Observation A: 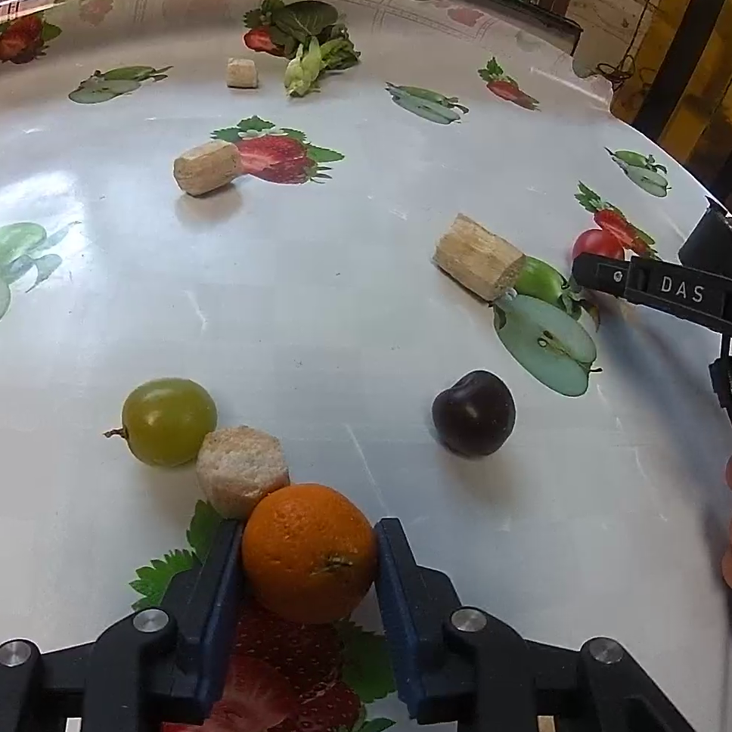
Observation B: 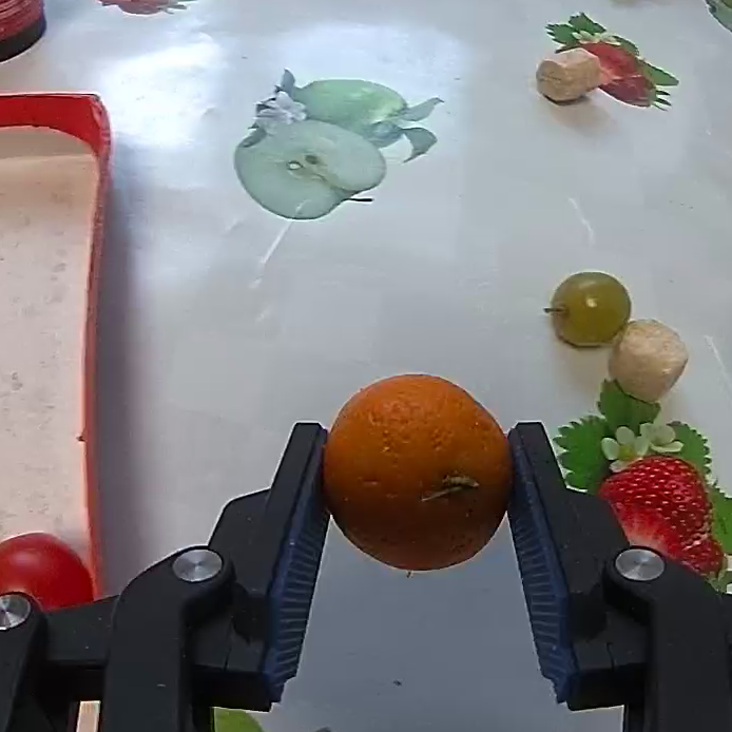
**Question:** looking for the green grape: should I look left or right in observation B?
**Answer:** Right

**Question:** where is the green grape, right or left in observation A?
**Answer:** Left

